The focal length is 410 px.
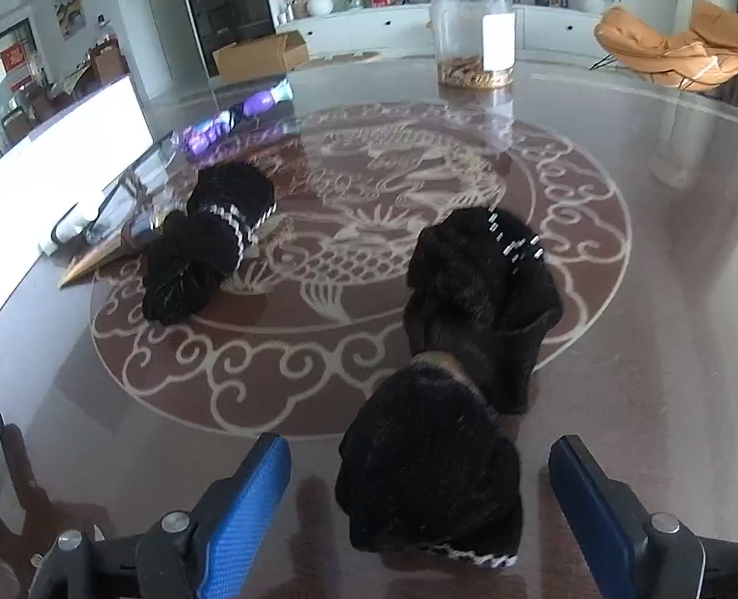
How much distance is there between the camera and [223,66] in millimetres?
2522

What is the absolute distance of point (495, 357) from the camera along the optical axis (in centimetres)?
11.1

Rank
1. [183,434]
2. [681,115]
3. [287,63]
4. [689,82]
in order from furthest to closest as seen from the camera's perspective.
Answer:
1. [287,63]
2. [689,82]
3. [681,115]
4. [183,434]

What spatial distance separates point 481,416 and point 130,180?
0.351 meters

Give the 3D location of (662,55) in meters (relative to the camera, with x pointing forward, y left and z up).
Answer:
(1.107, -1.146, 1.054)

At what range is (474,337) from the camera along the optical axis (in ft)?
0.372

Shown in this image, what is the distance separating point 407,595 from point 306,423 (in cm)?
7.1

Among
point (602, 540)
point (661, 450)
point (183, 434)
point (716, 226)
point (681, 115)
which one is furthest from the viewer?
point (681, 115)

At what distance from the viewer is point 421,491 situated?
0.272 ft

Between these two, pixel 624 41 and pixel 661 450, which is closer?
pixel 661 450

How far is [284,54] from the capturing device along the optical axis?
7.798ft

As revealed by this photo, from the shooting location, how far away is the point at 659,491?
0.097 m

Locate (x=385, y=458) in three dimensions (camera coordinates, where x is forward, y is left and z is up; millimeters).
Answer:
(89, -3, -37)

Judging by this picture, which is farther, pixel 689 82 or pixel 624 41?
pixel 624 41

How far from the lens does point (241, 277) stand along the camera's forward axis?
0.209 m

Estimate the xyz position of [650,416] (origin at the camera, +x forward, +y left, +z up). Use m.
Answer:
(0.116, -0.101, -0.041)

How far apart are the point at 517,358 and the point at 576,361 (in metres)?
0.047

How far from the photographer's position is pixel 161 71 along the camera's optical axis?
347.2cm

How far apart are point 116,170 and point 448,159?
38.4 centimetres

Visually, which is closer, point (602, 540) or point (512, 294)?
point (602, 540)

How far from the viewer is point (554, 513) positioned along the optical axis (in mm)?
103

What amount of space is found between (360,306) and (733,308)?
0.603ft

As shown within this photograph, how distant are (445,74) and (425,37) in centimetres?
247.6
